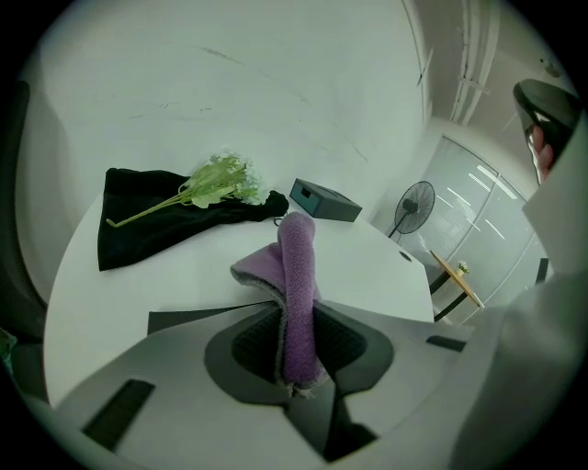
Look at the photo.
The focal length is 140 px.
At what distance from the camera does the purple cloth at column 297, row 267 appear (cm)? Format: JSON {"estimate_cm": 9.6}
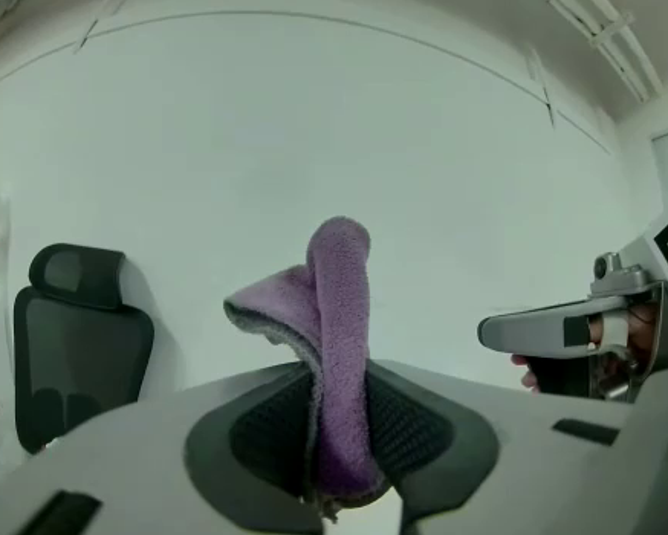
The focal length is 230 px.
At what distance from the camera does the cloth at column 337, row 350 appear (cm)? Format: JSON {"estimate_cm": 9.8}
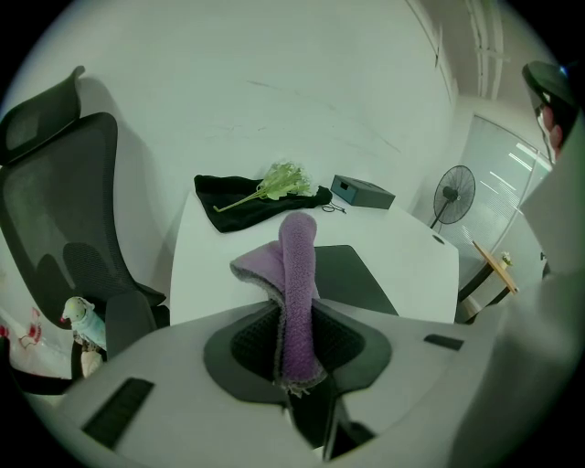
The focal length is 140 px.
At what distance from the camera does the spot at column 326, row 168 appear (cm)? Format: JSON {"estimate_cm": 54.2}
